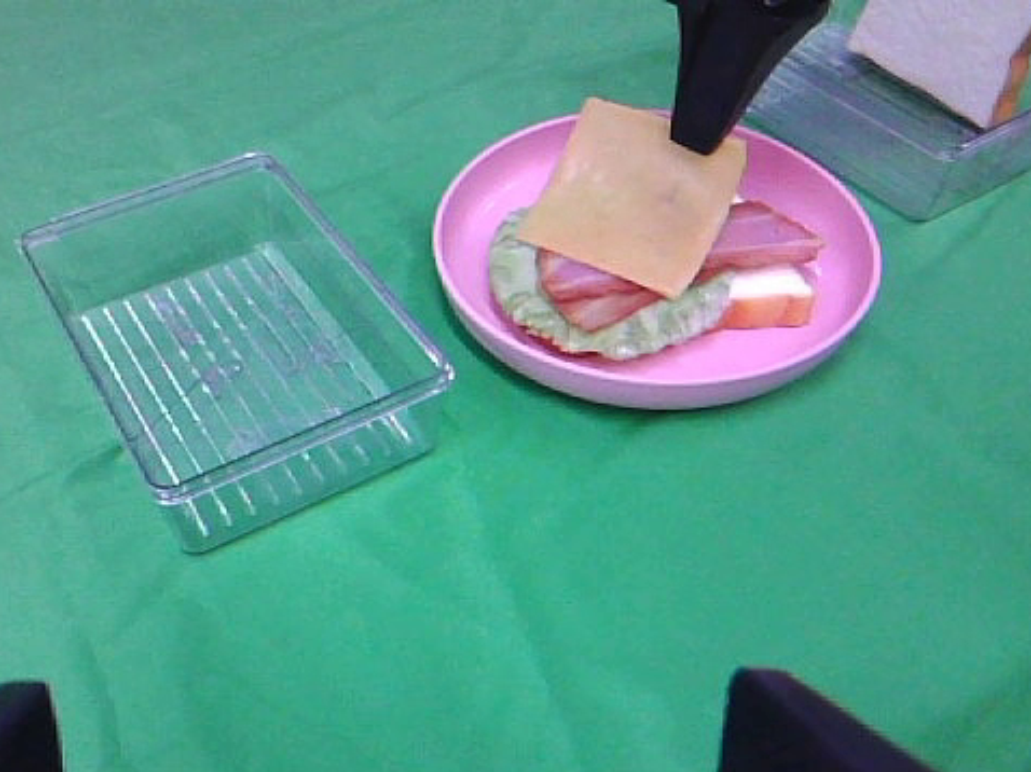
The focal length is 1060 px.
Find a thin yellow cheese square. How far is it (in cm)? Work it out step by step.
Pixel: (633, 203)
Opposite edges: (558, 162), (721, 225)
Apparent span = √((721 − 558)² + (225 − 162)²) = 175 px
True span ≈ 8.0 cm
Depth = focal length × true span / apparent span = 1060 × 8.0 / 175 = 48.5 cm
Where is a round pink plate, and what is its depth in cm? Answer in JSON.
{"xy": [719, 367], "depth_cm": 49.1}
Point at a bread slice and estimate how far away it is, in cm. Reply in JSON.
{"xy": [967, 52], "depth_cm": 59.9}
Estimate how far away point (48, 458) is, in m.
0.477
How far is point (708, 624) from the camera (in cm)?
40.9
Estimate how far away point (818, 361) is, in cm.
46.7
